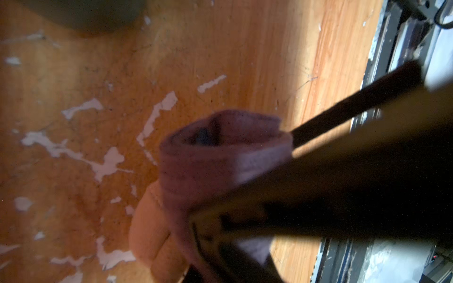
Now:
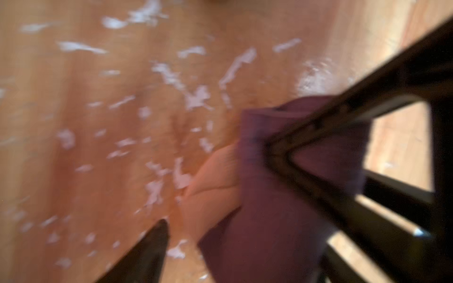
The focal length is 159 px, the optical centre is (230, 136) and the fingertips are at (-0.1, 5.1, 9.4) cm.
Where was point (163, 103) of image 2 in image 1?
[51, 184]
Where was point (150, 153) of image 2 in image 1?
[53, 248]
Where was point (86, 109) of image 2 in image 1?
out of view
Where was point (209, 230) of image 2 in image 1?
out of view
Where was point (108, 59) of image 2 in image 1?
out of view
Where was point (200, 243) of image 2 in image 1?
out of view
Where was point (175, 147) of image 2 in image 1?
[90, 229]
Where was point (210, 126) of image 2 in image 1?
[134, 191]
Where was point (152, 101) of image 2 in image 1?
[31, 188]
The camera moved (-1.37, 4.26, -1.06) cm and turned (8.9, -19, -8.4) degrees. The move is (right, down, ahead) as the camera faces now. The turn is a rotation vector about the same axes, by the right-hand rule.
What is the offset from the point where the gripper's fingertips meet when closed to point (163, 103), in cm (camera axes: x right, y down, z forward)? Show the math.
Same point in image 1: (51, 184)
Lens distortion: small
Corrected for the turn = (51, 184) rotated by (-8.9, 19, 8.4) degrees = (131, 178)
Parallax in y = 178 - 103 = 75 px
Pixels from centre = 178 - 136 = 42 px
Depth = (focal length * move down - pixels from centre * move ahead) / parallax = (159 * 4.26 - 42 * (-1.06)) / 75 = (677.34 - (-44.52)) / 75 = 721.86 / 75 = 9.6 cm
Right of the camera = (x - centre x) * depth / focal length = (163 - 230) * 9.6 / 159 = -4.0 cm
Down from the camera = (y - centre y) * depth / focal length = (103 - 136) * 9.6 / 159 = -2.0 cm
From the fingertips = (right, down, depth) - fingertips = (-4.0, -2.0, 9.6) - (-0.1, 5.1, 9.4) = (-3.9, -7.1, 0.2) cm
Between the fingers? no
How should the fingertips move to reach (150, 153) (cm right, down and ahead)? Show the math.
Same point in image 1: (53, 248)
Lens distortion: small
Corrected for the turn = (53, 248) rotated by (-8.9, 19, 8.4) degrees = (119, 232)
Parallax in y = 232 - 153 = 79 px
Pixels from centre = 232 - 136 = 96 px
Depth = (focal length * move down - pixels from centre * move ahead) / parallax = (159 * 4.26 - 96 * (-1.06)) / 79 = (677.34 - (-101.76)) / 79 = 779.1 / 79 = 9.9 cm
Right of the camera = (x - centre x) * depth / focal length = (150 - 230) * 9.9 / 159 = -5.0 cm
Down from the camera = (y - centre y) * depth / focal length = (153 - 136) * 9.9 / 159 = 1.1 cm
From the fingertips = (right, down, depth) - fingertips = (-5.0, 1.1, 9.9) - (-0.1, 5.1, 9.4) = (-4.9, -4.0, 0.5) cm
Between the fingers? no
